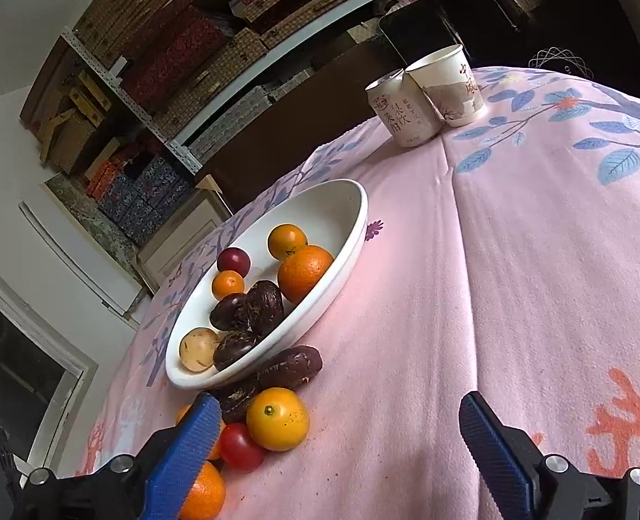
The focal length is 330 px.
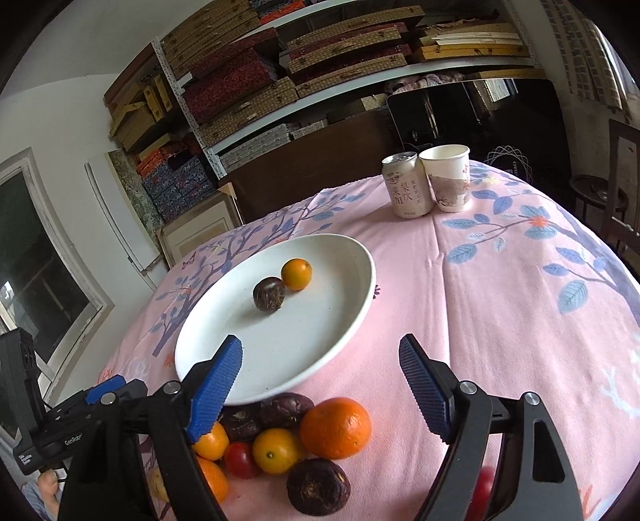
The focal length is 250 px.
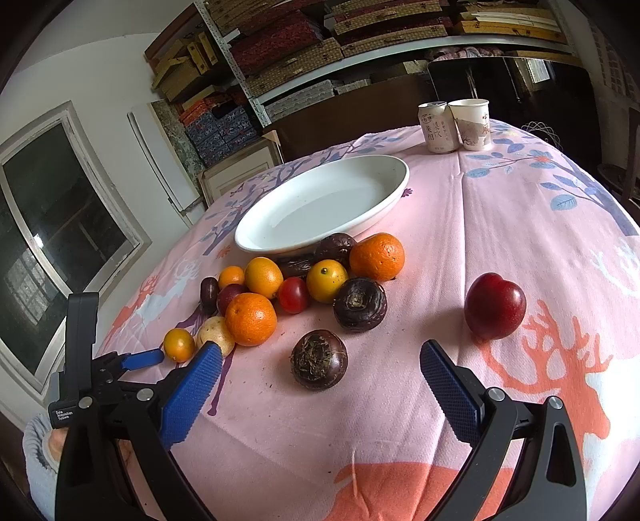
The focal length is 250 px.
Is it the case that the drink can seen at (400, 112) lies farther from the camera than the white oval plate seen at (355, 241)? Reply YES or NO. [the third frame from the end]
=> YES.
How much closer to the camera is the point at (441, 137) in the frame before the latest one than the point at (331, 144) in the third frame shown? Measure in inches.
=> 12.2
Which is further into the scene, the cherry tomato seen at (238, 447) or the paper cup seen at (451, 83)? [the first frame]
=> paper cup
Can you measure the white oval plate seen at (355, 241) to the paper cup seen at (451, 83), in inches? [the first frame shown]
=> 8.6
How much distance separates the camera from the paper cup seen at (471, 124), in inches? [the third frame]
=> 11.1
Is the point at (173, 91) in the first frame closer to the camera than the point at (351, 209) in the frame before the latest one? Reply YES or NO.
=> NO.
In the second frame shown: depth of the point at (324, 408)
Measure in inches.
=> 5.4
